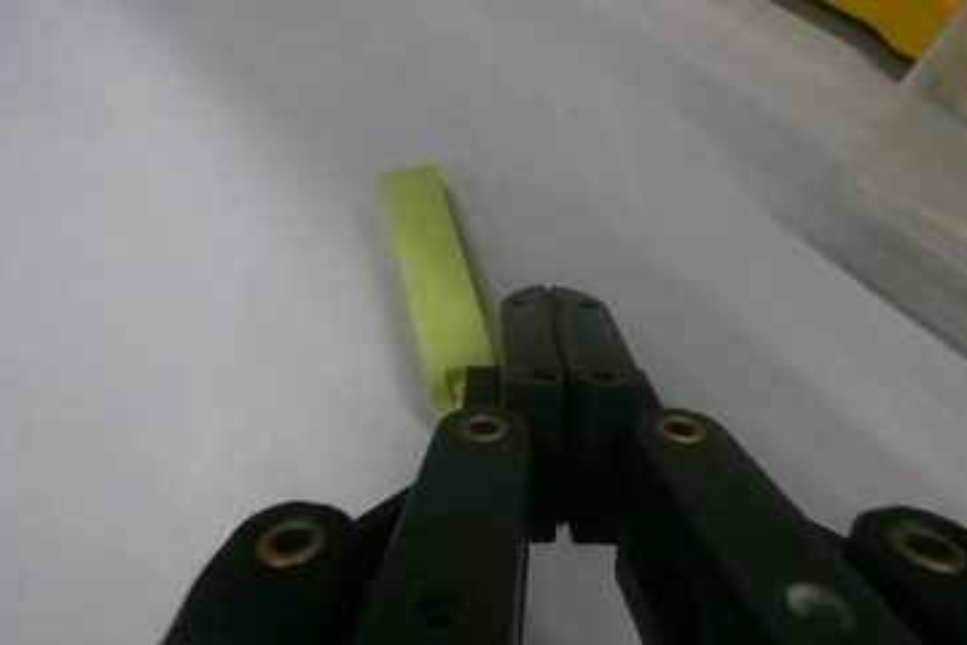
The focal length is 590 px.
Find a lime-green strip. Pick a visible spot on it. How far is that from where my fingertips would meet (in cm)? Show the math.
Where the fingertips would meet: at (547, 367), depth ≈ 11.2 cm
Lime-green strip: at (452, 339), depth ≈ 9.3 cm
Forward = object depth - fingertip depth = 9.3 - 11.2 = -1.9 cm
Right of the fingertips ≈ -1.7 cm
Down from the fingertips ≈ -0.6 cm
Distance = √(forward² + right² + down²) = √((-1.9)² + (-1.7)² + (-0.6)²) = 2.6 cm
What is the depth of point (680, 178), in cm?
14.2
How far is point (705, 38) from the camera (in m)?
0.168
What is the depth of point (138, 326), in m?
0.119
